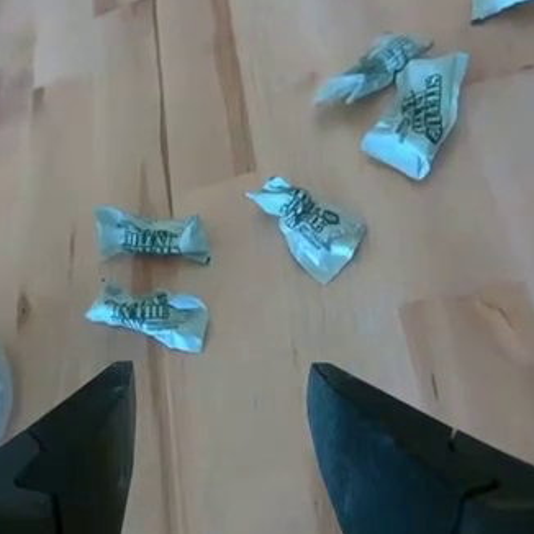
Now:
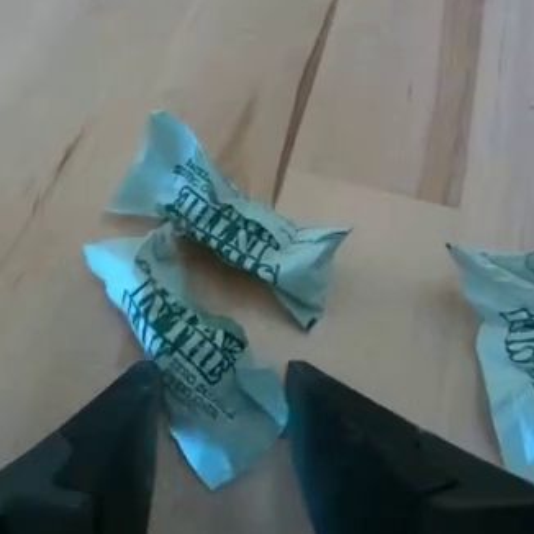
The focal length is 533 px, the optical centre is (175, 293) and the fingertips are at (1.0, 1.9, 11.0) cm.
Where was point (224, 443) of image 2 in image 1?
[189, 333]
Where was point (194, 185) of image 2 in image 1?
[128, 229]
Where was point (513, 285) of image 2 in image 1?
[274, 197]
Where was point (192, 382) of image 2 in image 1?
[158, 324]
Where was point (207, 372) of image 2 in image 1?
[162, 315]
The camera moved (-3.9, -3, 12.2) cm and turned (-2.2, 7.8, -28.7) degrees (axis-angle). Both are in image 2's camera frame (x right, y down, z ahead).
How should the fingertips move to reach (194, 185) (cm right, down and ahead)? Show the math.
Match in image 1: (128, 229)
Lens distortion: small
With the camera's turn undone = (128, 229) rotated by (2.2, -7.8, 28.7) degrees = (99, 175)
Shift in x = 99 - 194 = -95 px
Pixels from centre = 99 - 175 = -76 px
Depth = (focal length · move right - pixels from centre · move ahead) / shift = (533 · (-3.9) - (-76) · 12.2) / (-95) = (-2078.7 - (-927.2)) / (-95) = -1151.5 / (-95) = 12.1 cm
Right of the camera = (x - centre x) · depth / focal length = (194 - 175) · 12.1 / 533 = 0.4 cm
Down from the camera = (y - centre y) · depth / focal length = (185 - 293) · 12.1 / 533 = -2.5 cm
Offset = (right, down, depth) - fingertips = (0.4, -2.5, 12.1) - (1.0, 1.9, 11.0) = (-0.6, -4.4, 1.1) cm
Between the fingers? no
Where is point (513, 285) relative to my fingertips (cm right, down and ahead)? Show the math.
Match in image 1: (274, 197)
Lens distortion: small
With the camera's turn undone = (274, 197) rotated by (2.2, -7.8, 28.7) degrees = (242, 220)
Shift in x = 242 - 513 = -271 px
Pixels from centre = 242 - 175 = 67 px
Depth = (focal length · move right - pixels from centre · move ahead) / shift = (533 · (-3.9) - 67 · 12.2) / (-271) = (-2078.7 - 817.4) / (-271) = -2896.1 / (-271) = 10.7 cm
Right of the camera = (x - centre x) · depth / focal length = (513 - 175) · 10.7 / 533 = 6.8 cm
Down from the camera = (y - centre y) · depth / focal length = (285 - 293) · 10.7 / 533 = -0.2 cm
Offset = (right, down, depth) - fingertips = (6.8, -0.2, 10.7) - (1.0, 1.9, 11.0) = (5.8, -2.1, -0.3) cm
Between the fingers? no
